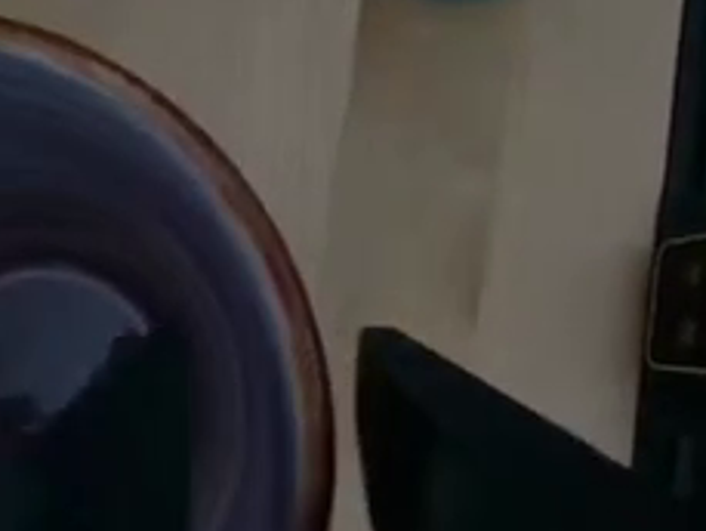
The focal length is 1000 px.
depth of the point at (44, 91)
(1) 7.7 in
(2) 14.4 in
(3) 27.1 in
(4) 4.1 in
4
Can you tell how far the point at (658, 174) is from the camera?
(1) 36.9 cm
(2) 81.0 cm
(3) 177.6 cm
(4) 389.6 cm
1
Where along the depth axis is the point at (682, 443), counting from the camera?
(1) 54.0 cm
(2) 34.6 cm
2
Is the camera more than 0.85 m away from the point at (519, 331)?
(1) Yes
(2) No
2
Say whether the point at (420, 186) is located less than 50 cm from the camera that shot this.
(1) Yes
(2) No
1
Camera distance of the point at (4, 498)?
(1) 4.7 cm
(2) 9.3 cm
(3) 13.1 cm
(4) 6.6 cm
4
